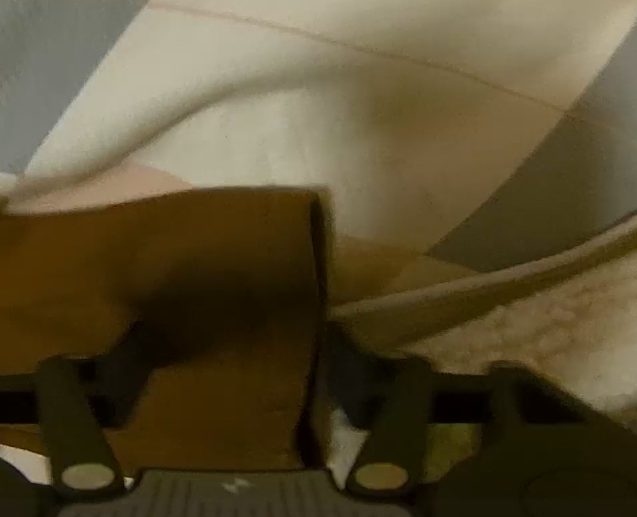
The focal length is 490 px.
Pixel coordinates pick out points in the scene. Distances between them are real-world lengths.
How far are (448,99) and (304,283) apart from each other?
2.65 inches

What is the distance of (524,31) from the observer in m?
0.12

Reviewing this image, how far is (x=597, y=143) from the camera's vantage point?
14.2 centimetres

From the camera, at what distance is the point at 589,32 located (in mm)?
126

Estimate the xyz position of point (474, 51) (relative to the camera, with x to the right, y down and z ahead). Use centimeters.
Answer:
(4.6, -5.7, 12.9)

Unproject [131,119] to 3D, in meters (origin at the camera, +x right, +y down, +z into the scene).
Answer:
(-0.053, -0.040, 0.132)

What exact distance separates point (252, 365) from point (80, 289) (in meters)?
0.06

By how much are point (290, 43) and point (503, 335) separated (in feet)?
0.37

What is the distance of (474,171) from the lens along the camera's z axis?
14.5 cm

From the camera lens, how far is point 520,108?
0.452ft

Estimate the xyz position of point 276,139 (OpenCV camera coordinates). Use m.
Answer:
(-0.011, -0.033, 0.137)

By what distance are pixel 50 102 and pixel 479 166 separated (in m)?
0.13

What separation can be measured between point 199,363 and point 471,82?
11.8 cm

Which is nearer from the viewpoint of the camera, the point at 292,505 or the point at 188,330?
the point at 292,505

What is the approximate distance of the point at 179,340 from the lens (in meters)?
0.15

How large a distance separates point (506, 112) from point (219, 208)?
90 millimetres

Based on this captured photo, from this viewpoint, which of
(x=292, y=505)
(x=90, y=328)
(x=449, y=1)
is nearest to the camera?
(x=292, y=505)

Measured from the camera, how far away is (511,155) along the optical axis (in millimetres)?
144

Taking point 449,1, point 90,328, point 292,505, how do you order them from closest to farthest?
1. point 292,505
2. point 449,1
3. point 90,328

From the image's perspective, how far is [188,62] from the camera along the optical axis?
0.12 meters

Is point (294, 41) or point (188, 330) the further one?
point (188, 330)

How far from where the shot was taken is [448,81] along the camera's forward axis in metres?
0.13
